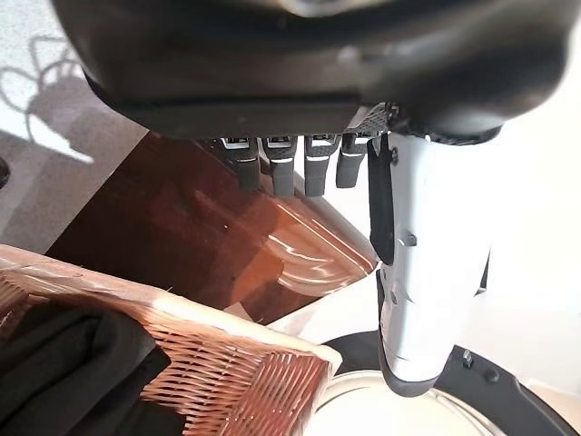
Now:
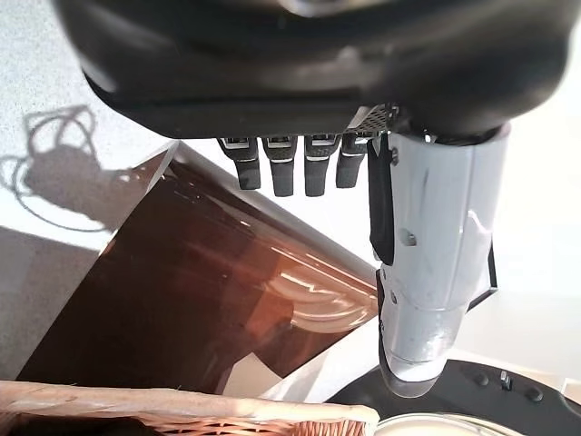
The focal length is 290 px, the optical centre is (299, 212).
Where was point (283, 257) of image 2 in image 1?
[279, 210]
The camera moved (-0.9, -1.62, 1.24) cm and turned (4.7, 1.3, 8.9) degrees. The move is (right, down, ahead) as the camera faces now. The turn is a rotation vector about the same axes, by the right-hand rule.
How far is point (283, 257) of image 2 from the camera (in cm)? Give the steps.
Match in image 1: (279, 210)
Lens distortion: small
Without the rotation = (279, 210) rotated by (-4.7, -1.3, -8.9) degrees = (274, 237)
Shift in y = 237 − 257 = -20 px
Pixels from centre = 237 − 212 = 25 px
Depth = (focal length × move down − pixels from centre × move ahead) ÷ shift = (290 × (-1.62) − 25 × 1.24) ÷ (-20) = (-469.8 − 31) ÷ (-20) = -500.8 ÷ (-20) = 25.0 cm
